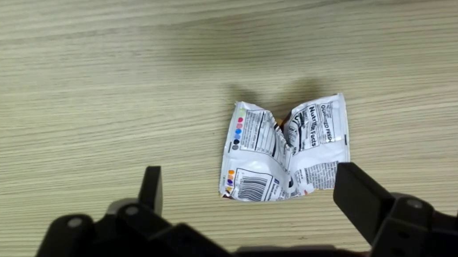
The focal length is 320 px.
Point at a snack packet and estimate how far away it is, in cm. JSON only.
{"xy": [282, 157], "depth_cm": 28.9}
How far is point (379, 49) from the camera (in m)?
0.283
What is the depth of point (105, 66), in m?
0.294
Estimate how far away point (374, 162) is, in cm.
33.0
